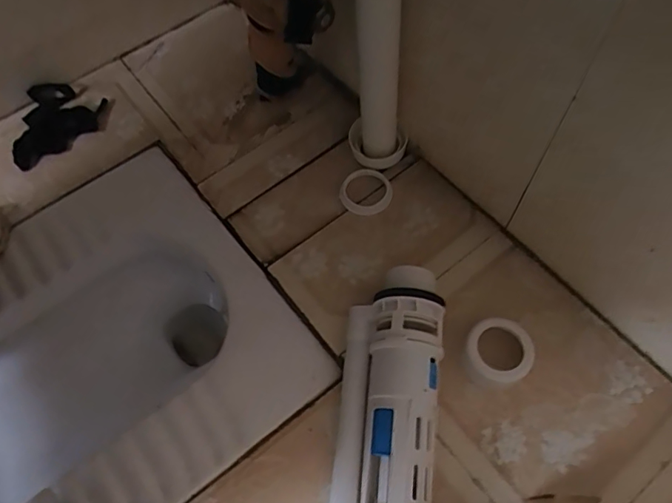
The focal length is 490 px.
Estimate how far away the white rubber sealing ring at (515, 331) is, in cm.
55.1
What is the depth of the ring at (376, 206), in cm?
67.2
